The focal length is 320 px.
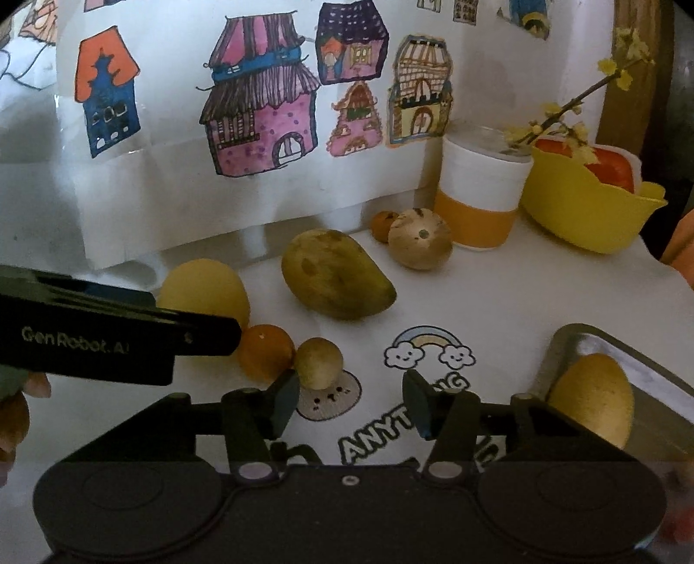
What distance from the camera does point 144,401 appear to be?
6.13 inches

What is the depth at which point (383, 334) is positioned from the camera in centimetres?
20.6

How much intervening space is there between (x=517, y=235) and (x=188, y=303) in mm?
310

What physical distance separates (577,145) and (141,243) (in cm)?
29.9

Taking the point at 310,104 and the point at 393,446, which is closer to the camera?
the point at 393,446

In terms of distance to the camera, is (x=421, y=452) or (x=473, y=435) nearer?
(x=473, y=435)

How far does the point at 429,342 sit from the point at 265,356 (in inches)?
4.04

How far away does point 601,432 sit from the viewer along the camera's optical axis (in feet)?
0.346

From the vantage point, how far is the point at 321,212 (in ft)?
0.814

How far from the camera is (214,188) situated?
194 millimetres

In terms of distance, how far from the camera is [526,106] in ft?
1.051

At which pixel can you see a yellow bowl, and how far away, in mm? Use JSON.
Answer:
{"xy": [581, 208], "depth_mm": 249}

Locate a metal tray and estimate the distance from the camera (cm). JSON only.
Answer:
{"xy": [615, 347], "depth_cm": 18.1}

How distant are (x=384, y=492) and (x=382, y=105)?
246 millimetres

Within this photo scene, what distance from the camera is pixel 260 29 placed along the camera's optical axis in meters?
0.137

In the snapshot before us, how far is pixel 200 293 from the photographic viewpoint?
0.518ft

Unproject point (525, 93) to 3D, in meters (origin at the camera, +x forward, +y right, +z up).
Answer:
(0.305, 0.221, 0.260)

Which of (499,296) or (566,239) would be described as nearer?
(499,296)

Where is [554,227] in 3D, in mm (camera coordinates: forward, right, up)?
(293, 220, 77)

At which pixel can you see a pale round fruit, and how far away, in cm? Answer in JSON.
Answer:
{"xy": [419, 239], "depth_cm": 23.4}
